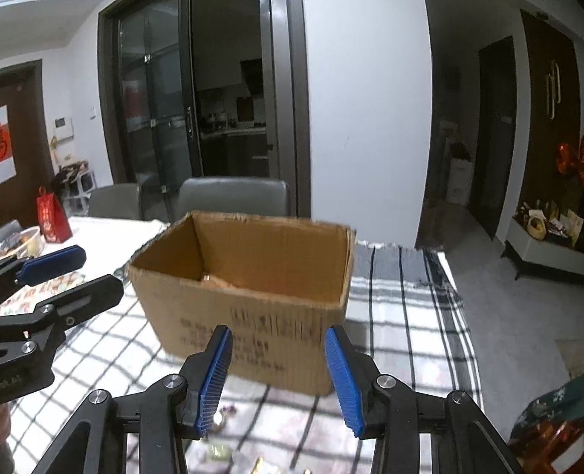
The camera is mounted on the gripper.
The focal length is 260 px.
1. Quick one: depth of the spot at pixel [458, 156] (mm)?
approx. 2765 millimeters
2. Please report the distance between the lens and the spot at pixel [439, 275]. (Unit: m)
approx. 0.46 meters
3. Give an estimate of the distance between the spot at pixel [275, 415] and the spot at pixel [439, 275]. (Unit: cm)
approx. 40 centimeters
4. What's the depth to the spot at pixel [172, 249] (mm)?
approx. 329 millimeters
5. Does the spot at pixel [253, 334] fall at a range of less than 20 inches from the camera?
yes
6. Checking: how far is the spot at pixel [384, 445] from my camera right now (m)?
approx. 0.05 meters
